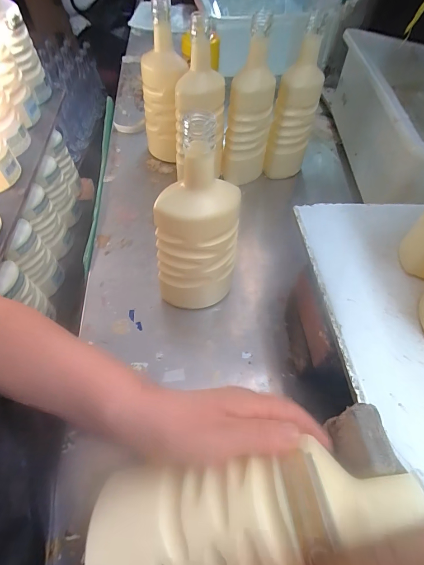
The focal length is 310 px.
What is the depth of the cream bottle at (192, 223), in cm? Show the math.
Opposite edges: (197, 113), (197, 309)
True size ≈ 23.7 cm
Size in pixels = 309 − 113 = 196 px
Depth = focal length × true size ÷ size in pixels = 310 × 23.7 ÷ 196 = 37.5 cm
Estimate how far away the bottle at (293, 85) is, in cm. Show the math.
Opposite edges: (318, 11), (279, 179)
True size ≈ 31.9 cm
Size in pixels = √((318 − 279)² + (179 − 11)²) = 172 px
Depth = focal length × true size ÷ size in pixels = 310 × 31.9 ÷ 172 = 57.5 cm
